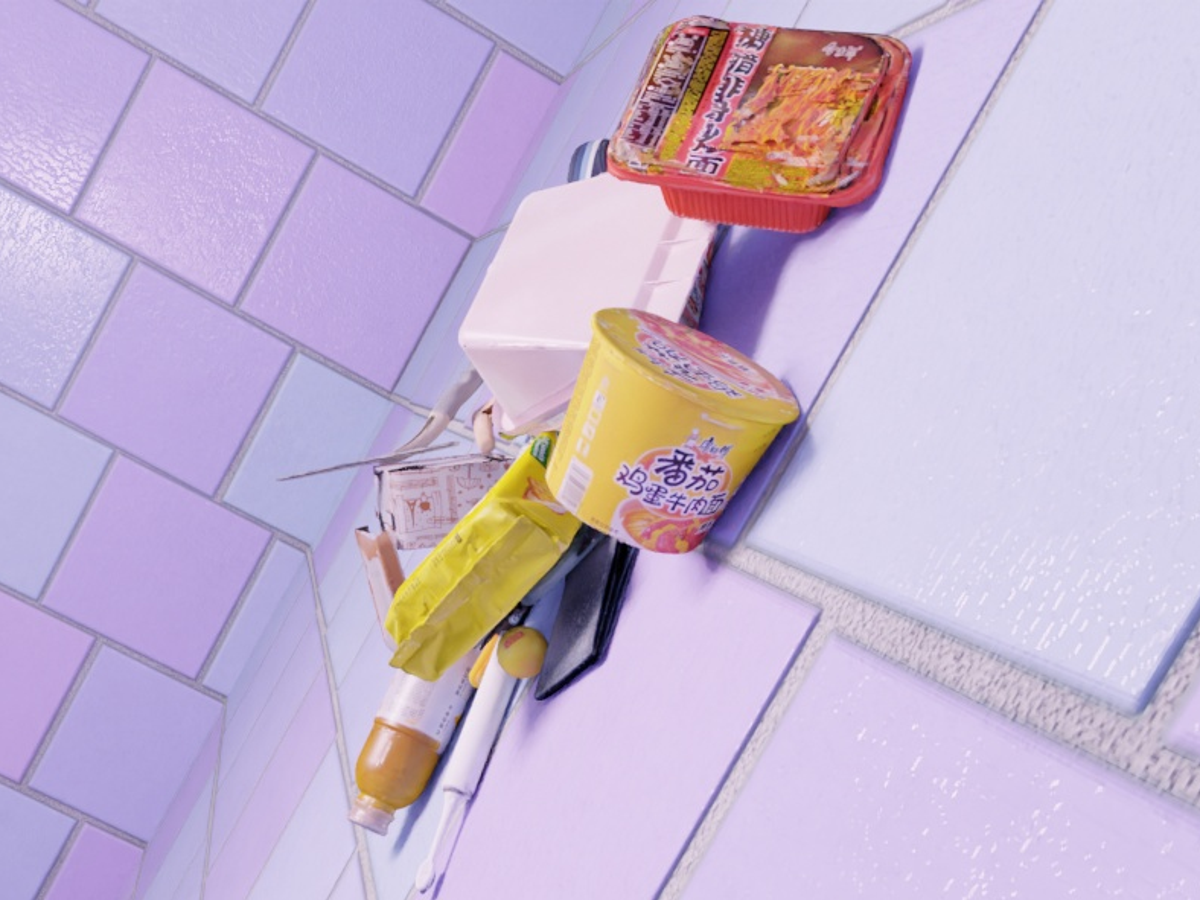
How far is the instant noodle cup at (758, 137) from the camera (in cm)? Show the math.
Opposite edges: (617, 124), (898, 124)
Actual size ≈ 19.8 cm
Apparent size = 898 − 617 = 281 px
Focal length ≈ 1400 px
Distance from the camera = focal length × actual size / apparent size = 1400 × 19.8 / 281 = 98.6 cm
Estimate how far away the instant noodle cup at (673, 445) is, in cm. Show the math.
Opposite edges: (590, 322), (800, 412)
Actual size ≈ 14.2 cm
Apparent size = √((800 − 590)² + (412 − 322)²) = 228 px
Distance from the camera = focal length × actual size / apparent size = 1400 × 14.2 / 228 = 87.2 cm
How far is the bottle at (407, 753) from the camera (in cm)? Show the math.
Opposite edges: (469, 651), (384, 834)
Actual size ≈ 17.6 cm
Apparent size = √((469 − 384)² + (834 − 651)²) = 202 px
Distance from the camera = focal length × actual size / apparent size = 1400 × 17.6 / 202 = 122.0 cm
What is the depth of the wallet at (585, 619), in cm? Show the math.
Opposite edges: (600, 537), (552, 697)
Actual size ≈ 12.1 cm
Apparent size = √((600 − 552)² + (697 − 537)²) = 167 px
Distance from the camera = focal length × actual size / apparent size = 1400 × 12.1 / 167 = 101.4 cm
